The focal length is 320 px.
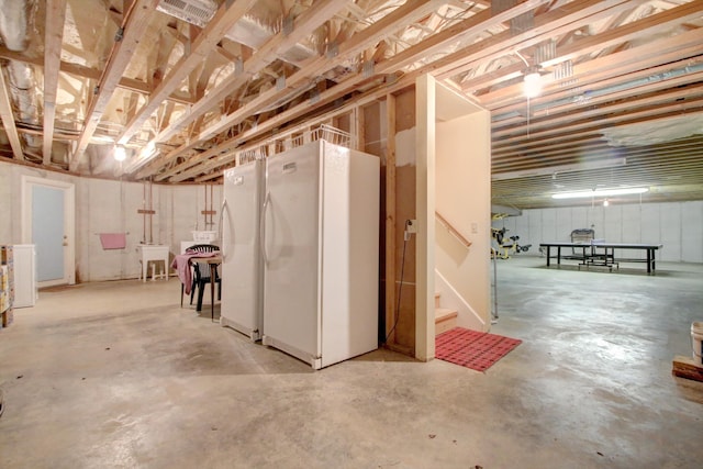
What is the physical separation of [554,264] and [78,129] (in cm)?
1309

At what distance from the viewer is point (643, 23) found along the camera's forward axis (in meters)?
2.18

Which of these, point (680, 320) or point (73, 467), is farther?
point (680, 320)

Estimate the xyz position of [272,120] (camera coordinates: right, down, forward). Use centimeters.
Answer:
(-100, -146, 408)

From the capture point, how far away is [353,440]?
68.5 inches

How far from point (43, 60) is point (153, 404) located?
3.13m

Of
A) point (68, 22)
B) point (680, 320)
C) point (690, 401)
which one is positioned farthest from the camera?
point (680, 320)

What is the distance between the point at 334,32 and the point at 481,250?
2.72m

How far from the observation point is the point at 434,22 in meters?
2.57

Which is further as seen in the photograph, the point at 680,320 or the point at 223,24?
the point at 680,320

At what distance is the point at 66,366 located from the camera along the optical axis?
2.69 m

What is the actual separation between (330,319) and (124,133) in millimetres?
4138

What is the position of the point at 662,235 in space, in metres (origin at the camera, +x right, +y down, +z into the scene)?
(11.30, 0.04, 11.57)

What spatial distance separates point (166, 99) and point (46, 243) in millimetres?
5257

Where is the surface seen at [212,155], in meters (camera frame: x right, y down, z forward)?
(-2.50, -1.42, 5.73)

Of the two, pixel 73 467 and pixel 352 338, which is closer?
pixel 73 467

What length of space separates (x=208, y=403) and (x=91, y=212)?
736 cm

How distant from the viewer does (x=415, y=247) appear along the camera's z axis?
116 inches

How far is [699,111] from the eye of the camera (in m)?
3.67

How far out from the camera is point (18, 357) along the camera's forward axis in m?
2.87

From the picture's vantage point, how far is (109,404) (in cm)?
211

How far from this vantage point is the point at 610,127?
4277 millimetres

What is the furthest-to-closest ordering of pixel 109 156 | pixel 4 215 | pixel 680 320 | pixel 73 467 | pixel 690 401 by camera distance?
pixel 109 156 > pixel 4 215 > pixel 680 320 > pixel 690 401 > pixel 73 467
